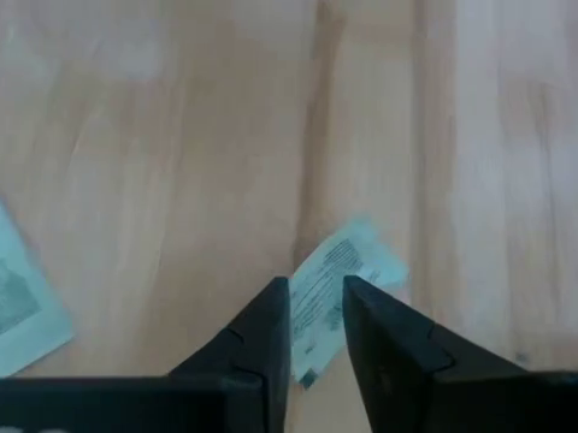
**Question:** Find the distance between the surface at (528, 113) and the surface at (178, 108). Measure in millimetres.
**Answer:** 166 mm

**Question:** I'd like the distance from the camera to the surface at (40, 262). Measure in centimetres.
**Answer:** 12 cm

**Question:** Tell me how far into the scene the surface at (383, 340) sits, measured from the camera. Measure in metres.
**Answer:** 0.08 m

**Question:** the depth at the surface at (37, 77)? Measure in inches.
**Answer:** 5 in

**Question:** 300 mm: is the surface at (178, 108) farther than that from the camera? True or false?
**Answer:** false

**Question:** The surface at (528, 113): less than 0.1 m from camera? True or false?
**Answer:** false

